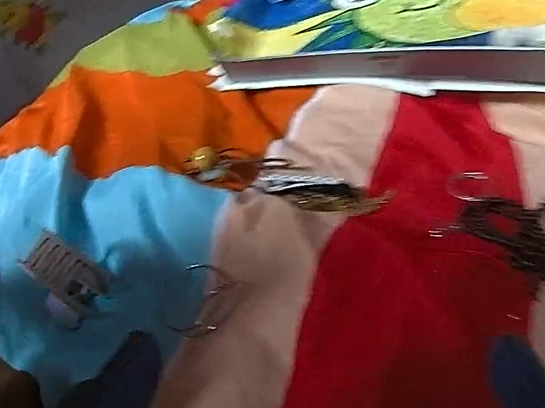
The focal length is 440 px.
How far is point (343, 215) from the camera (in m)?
0.29
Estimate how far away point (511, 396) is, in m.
0.09
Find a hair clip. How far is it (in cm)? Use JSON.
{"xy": [207, 165], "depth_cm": 31.5}
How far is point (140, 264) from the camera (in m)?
0.27
